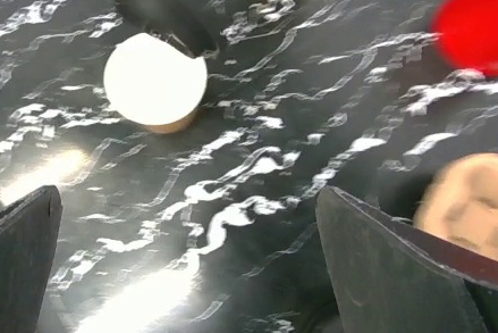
Query: What advance is still needed to bring the fingertips level with the cup at (154, 82)?
Result: roughly 21.4 cm
Query: What's the left-right separation from the fingertips to the cup at (154, 82)?
Result: 3.1 cm to the left
